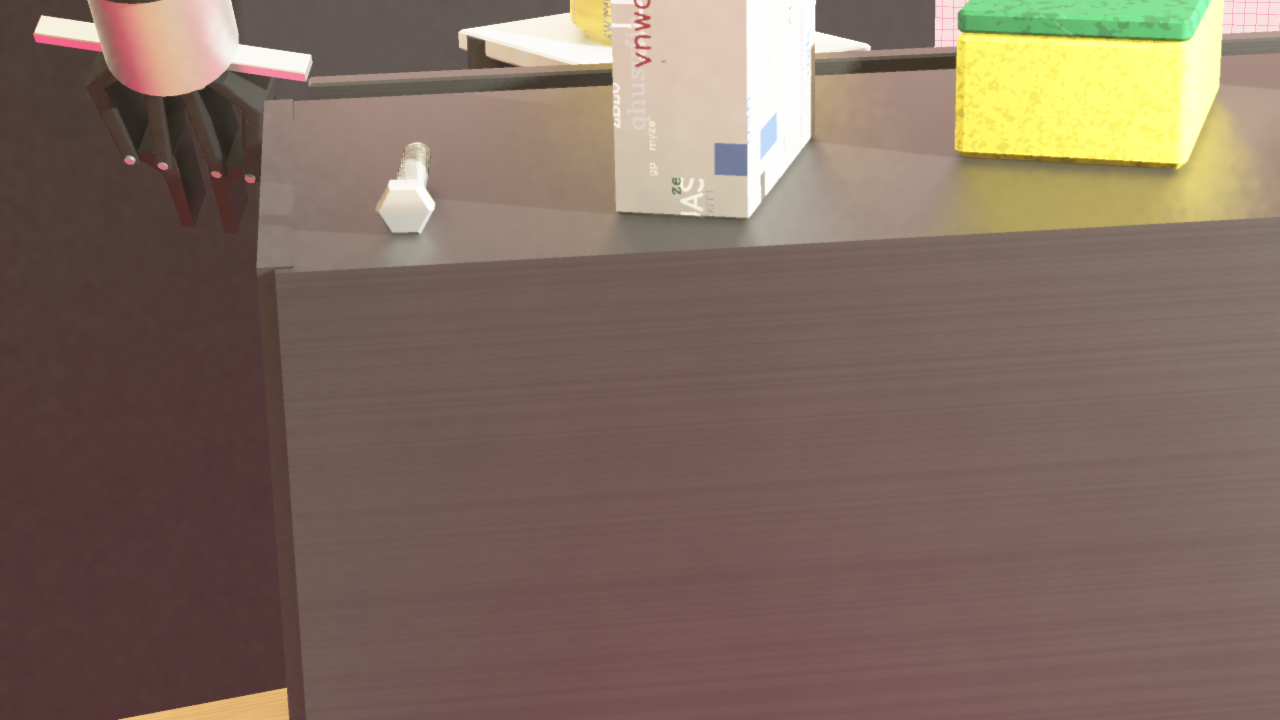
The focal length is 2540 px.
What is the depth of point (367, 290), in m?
0.602
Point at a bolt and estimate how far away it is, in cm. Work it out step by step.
Location: (408, 194)
Edges: (390, 180), (433, 202)
Size in pixels = √((433 - 390)² + (202 - 180)²) = 48 px
Actual size ≈ 1.2 cm
Depth = focal length · actual size / size in pixels = 2540 · 1.2 / 48 = 63.5 cm
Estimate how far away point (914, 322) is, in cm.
62.2
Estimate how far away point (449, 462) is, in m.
0.618
